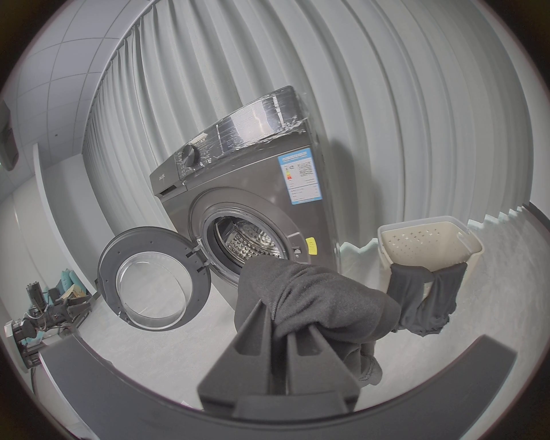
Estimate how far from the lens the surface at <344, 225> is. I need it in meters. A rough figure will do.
0.94 m
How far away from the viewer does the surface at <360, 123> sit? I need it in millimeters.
641 mm
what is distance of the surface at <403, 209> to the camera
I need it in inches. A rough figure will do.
29 in
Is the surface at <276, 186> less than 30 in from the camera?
yes
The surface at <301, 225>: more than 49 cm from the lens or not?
no
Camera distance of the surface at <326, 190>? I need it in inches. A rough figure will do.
12 in
